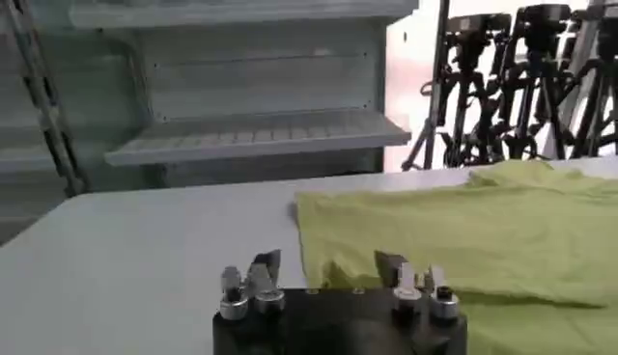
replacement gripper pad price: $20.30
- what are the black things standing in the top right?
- camera tripods
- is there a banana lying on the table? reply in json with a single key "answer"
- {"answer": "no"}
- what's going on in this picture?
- a black gripper is held over a white table with a yellow-green cloth on it, with grey shelving and some black tripods in the background.
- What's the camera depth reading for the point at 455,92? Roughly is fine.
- roughly 120 centimeters
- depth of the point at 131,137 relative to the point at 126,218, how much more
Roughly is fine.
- roughly 64 centimeters
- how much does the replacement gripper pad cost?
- the replacement gripper pad costs $20.30.
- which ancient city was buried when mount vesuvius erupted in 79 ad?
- pompeii
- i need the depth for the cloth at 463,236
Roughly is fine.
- roughly 35 centimeters
